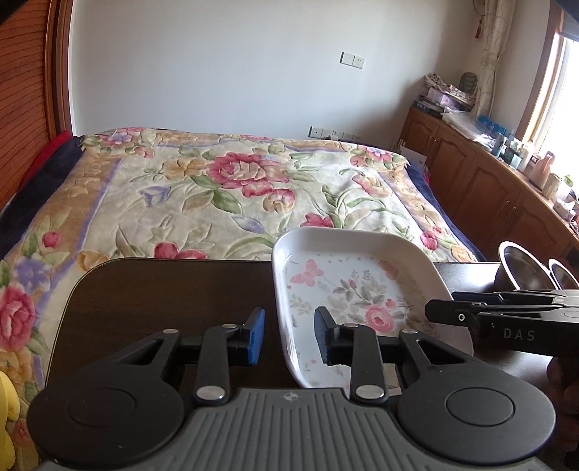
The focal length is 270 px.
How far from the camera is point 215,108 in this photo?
5.143 ft

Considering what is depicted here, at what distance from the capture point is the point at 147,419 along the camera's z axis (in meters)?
0.05

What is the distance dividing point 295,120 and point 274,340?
1865 millimetres

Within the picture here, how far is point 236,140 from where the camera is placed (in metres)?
1.01

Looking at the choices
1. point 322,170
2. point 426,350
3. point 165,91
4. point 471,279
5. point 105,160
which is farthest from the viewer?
point 165,91

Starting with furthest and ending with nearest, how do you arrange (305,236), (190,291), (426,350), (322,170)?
(322,170)
(305,236)
(190,291)
(426,350)

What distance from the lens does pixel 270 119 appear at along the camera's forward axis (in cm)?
171.1

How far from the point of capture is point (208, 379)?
0.07m

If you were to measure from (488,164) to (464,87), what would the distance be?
0.97m

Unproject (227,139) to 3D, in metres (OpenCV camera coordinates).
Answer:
(-0.263, -0.452, 1.000)

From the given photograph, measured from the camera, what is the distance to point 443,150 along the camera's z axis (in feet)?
5.04

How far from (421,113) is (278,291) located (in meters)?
2.09

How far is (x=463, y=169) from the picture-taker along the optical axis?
54.56 inches

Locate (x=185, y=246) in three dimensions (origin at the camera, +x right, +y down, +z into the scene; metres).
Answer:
(-0.239, -0.013, 0.575)

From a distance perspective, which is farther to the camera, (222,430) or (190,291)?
(190,291)

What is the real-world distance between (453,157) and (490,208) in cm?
44.2

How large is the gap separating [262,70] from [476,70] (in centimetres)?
168.7

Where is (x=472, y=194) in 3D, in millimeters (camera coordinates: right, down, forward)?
(1085, -346, 1339)

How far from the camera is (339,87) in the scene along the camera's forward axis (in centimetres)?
161.8

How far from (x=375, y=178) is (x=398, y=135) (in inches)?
49.20

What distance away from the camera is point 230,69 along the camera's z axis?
4.600 ft

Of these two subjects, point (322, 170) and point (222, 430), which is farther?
point (322, 170)

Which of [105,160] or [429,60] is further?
[429,60]
